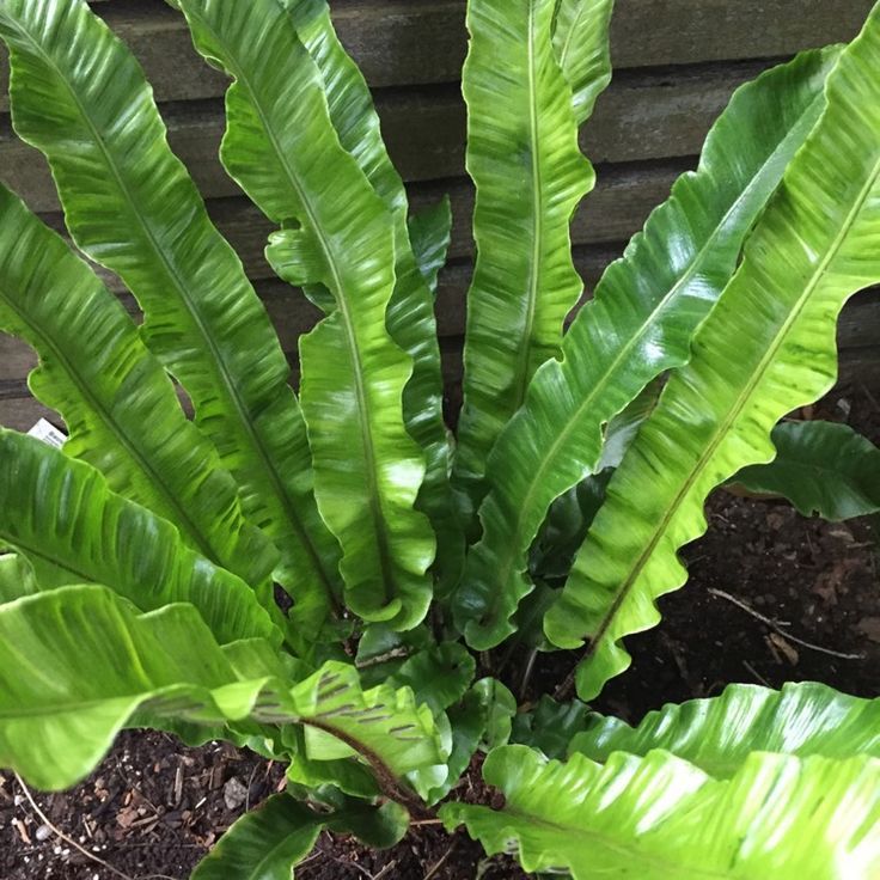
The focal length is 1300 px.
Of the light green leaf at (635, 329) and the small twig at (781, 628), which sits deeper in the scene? small twig
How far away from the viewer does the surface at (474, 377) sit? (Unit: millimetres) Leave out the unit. 708
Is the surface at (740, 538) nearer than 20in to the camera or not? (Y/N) N.
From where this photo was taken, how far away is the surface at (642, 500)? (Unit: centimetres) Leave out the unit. 63.6
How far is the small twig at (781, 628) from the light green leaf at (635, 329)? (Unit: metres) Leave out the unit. 0.315
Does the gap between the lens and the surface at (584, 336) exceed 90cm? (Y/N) N.
